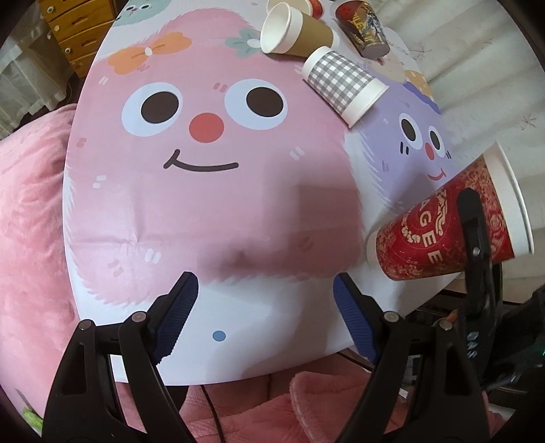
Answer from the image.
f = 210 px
From point (236, 78), how far is point (266, 128), in mm? Answer in a sentence. -> The actual distance between point (236, 78) and point (266, 128) is close to 75mm.
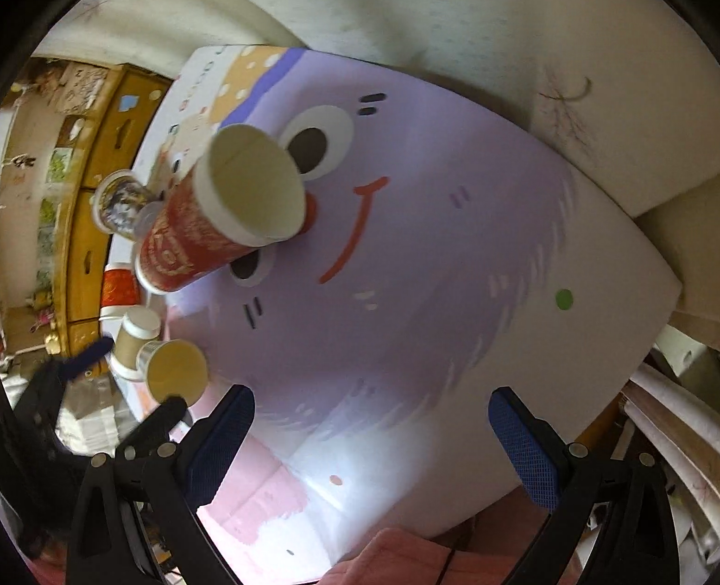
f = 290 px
From point (207, 269), how far is point (163, 343), in mm? Answer in a sentence. -> The actual distance between point (207, 269) and point (163, 343) is close to 111mm.
